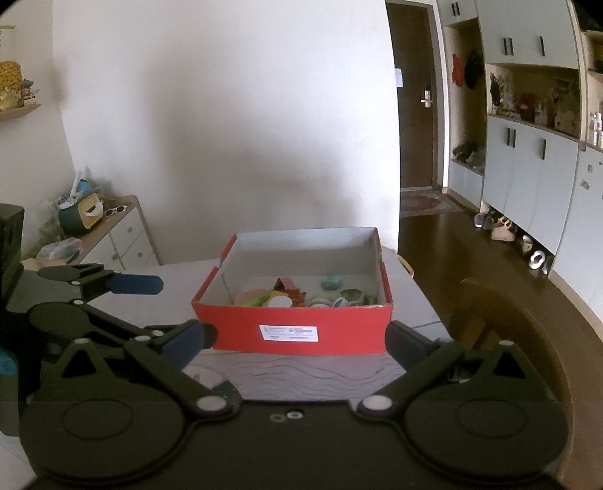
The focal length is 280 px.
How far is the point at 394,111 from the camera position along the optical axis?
1078mm

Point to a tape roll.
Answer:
(319,302)

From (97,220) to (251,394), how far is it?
1.154 metres

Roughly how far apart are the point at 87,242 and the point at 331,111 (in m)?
1.140

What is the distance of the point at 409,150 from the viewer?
2.648 metres

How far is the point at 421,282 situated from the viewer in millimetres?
1650

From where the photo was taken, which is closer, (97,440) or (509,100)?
(97,440)

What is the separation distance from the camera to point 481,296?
1.458ft

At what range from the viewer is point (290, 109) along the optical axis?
1.068m

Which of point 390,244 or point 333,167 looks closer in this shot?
point 333,167

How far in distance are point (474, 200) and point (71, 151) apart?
3118 millimetres

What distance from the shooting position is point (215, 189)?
1235 millimetres

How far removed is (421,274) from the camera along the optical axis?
1704 mm

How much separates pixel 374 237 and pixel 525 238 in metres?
1.960

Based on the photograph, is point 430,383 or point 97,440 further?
point 430,383

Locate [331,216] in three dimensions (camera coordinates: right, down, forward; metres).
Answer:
(0.179, -0.196, 1.340)

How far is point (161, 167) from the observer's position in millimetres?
1157

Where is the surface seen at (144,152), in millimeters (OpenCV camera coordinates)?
(-698, -488, 1108)
